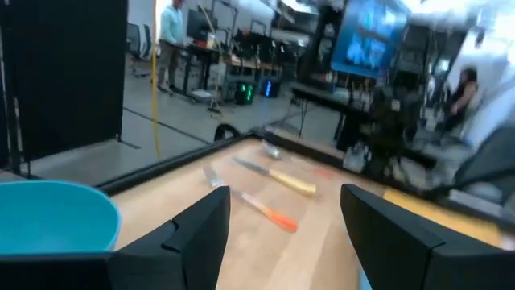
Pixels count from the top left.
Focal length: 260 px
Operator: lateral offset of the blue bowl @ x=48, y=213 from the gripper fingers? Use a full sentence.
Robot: The off-center distance of the blue bowl @ x=48, y=213 from the gripper centerline is 231 mm to the left.
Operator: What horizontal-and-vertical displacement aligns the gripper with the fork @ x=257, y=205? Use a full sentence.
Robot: The planar move that aligns the end effector with the fork @ x=257, y=205 is 15 mm to the left and 199 mm down.
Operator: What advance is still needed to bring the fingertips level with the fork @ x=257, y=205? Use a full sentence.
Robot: Along the tool axis, the fork @ x=257, y=205 sits beyond the tool tip by 305 mm.
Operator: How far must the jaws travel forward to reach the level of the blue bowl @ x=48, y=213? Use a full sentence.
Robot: The approach-axis offset between the TCP and the blue bowl @ x=48, y=213 is 132 mm.
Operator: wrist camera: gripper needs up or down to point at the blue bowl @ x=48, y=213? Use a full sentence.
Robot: To point straight at the blue bowl @ x=48, y=213, the robot's hand shifts in its camera picture down.
